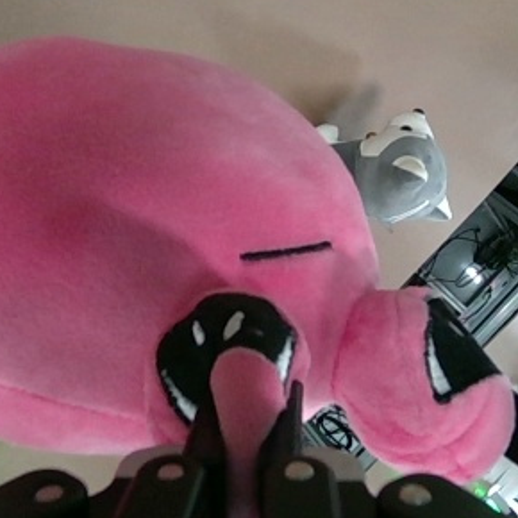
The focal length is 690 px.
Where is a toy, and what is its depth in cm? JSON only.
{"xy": [38, 250], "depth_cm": 17.4}
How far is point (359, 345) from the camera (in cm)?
18.8
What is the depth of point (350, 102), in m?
0.837
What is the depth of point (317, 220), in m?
0.193
